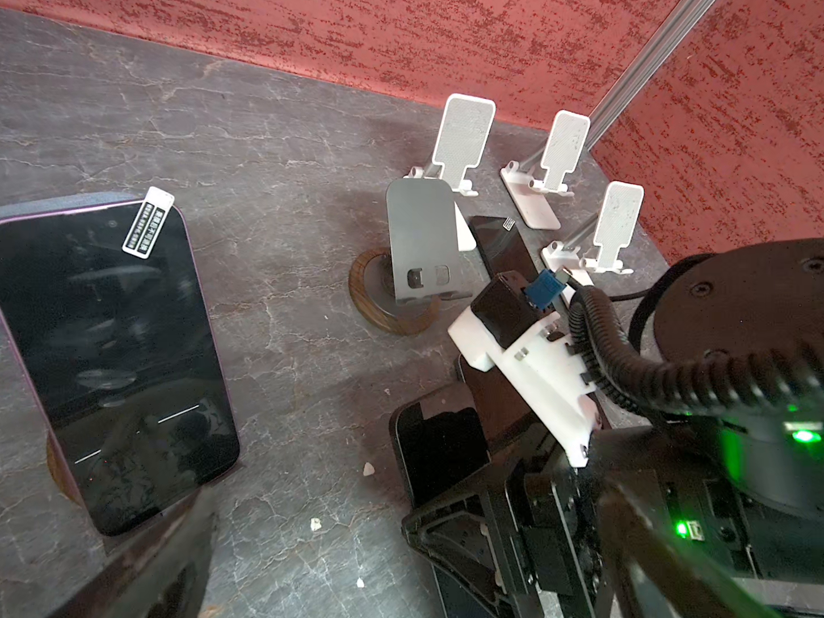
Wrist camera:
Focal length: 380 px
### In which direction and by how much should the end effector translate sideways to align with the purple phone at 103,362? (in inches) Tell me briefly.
Approximately 5.3 inches left.

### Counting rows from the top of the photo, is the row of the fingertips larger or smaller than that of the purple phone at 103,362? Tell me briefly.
The row number is larger for the fingertips.

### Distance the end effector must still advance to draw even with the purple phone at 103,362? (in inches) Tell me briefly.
Around 3.1 inches to go.

